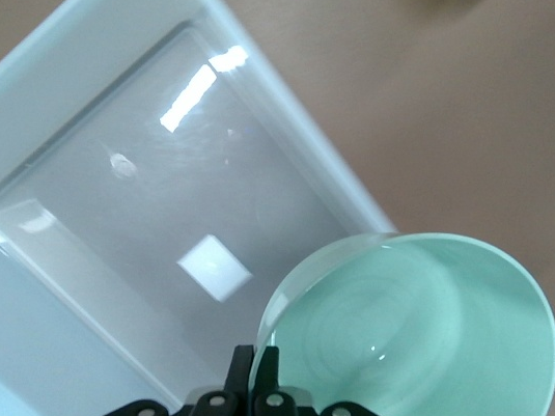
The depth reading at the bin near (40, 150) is 0.292 metres.
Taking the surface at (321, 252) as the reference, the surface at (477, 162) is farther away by 0.143 metres.
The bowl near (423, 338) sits 0.190 metres from the camera.
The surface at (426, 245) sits 0.173 metres from the camera.
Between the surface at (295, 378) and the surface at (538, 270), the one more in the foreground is the surface at (295, 378).
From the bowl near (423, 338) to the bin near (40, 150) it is 0.282 metres.
